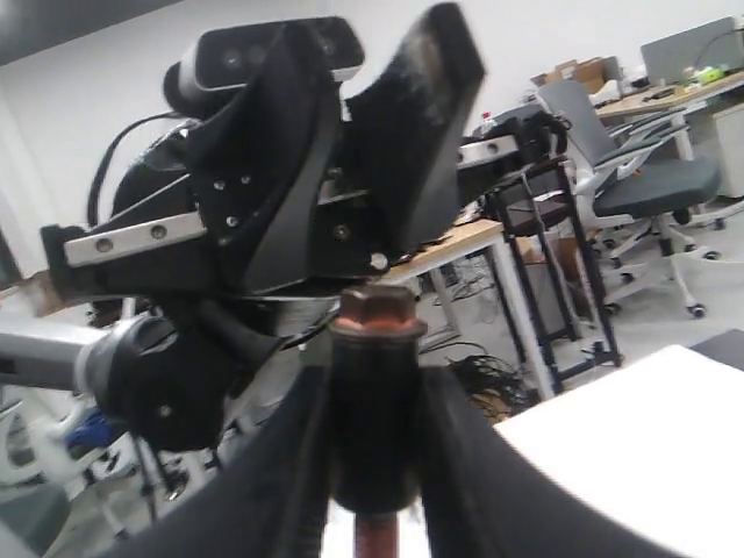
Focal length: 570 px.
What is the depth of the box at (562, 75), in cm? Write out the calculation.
True size ≈ 45.6 cm
Edges: (539, 75), (603, 75)
Apparent size = 603 - 539 = 64 px
Distance from the camera = focal length * true size / apparent size = 570 * 45.6 / 64 = 406.1 cm
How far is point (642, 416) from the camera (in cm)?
65.4
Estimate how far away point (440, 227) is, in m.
0.201
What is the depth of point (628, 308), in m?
2.601
